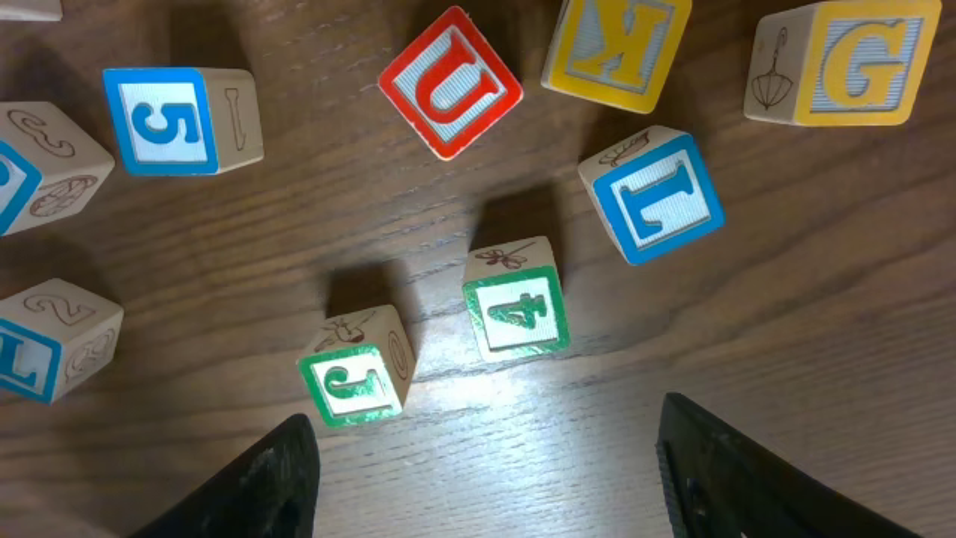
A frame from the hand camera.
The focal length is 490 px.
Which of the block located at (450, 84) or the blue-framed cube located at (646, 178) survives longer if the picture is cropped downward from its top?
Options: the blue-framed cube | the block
the blue-framed cube
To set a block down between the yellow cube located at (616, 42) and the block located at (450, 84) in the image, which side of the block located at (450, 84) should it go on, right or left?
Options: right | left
right
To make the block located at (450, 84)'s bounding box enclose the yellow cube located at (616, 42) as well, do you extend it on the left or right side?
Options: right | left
right
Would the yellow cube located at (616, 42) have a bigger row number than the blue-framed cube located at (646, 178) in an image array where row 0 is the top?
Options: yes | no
no
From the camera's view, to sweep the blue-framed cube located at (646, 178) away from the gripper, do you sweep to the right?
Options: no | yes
yes
